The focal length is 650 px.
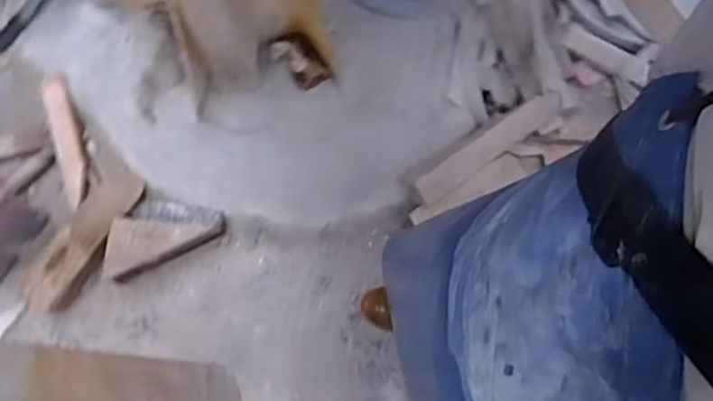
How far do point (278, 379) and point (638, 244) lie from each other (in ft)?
3.77

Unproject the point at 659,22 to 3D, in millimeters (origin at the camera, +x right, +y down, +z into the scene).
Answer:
(642, -378, 1369)

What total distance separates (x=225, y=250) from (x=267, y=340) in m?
0.23

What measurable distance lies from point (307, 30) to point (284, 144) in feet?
0.80

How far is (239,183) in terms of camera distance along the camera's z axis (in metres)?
1.42

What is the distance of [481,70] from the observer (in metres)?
1.41

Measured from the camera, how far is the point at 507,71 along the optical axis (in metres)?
1.41

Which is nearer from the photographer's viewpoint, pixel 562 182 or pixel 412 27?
pixel 562 182

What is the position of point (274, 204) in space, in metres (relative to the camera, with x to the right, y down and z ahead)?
(-0.181, 0.009, 1.432)

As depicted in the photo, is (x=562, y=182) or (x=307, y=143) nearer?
(x=562, y=182)

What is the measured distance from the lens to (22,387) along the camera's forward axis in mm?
600

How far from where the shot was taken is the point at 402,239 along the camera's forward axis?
109.4 cm

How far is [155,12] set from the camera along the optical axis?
4.660ft

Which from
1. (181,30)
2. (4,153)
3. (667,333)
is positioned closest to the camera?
(667,333)

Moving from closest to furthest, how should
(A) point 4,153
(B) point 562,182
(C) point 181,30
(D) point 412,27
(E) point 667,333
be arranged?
(E) point 667,333 → (B) point 562,182 → (C) point 181,30 → (D) point 412,27 → (A) point 4,153

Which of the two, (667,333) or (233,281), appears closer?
(667,333)

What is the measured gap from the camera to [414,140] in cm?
139.4

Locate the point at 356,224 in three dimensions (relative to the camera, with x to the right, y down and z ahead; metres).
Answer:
(0.001, 0.053, 1.435)

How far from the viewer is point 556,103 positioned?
1.40 meters

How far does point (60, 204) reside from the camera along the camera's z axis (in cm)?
152.5

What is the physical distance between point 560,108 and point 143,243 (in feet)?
3.10

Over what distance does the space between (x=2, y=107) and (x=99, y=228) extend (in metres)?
0.44

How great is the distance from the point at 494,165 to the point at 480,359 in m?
1.03
